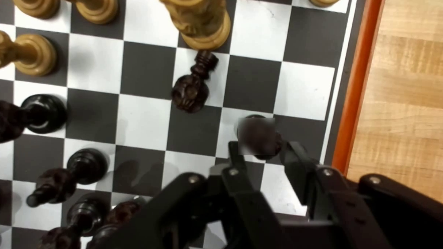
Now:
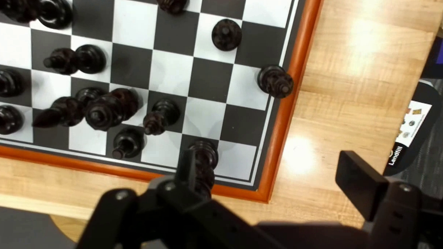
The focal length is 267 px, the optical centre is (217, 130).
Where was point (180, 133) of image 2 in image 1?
[201, 247]
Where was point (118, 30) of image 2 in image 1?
[123, 130]
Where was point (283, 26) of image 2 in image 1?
[322, 118]
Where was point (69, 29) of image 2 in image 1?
[62, 131]
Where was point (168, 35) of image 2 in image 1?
[183, 133]
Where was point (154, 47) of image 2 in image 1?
[167, 149]
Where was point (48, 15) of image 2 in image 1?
[37, 122]
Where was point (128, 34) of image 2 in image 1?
[135, 135]
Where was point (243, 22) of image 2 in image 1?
[275, 116]
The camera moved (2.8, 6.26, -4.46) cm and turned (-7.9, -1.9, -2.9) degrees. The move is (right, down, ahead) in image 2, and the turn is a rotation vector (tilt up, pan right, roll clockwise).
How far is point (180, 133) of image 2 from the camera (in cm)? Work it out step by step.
Same point in image 1: (201, 247)
Lens distortion: small
Corrected for the turn = (201, 247) rotated by (7.9, 1.9, 2.9) degrees = (206, 205)
Shift in y = 205 - 133 = 72 px
Pixels from centre = 205 - 130 = 75 px
Depth = (focal length × move down - pixels from centre × move ahead) / shift = (267 × 6.26 - 75 × (-4.46)) / 72 = (1671.42 - (-334.5)) / 72 = 2005.92 / 72 = 27.9 cm
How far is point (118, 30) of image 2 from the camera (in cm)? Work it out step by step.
Same point in image 1: (123, 130)
Lens distortion: small
Corrected for the turn = (123, 130) rotated by (7.9, 1.9, 2.9) degrees = (133, 89)
Shift in y = 89 - 30 = 59 px
Pixels from centre = 89 - 130 = -41 px
Depth = (focal length × move down - pixels from centre × move ahead) / shift = (267 × 6.26 - (-41) × (-4.46)) / 59 = (1671.42 - 182.86) / 59 = 1488.56 / 59 = 25.2 cm
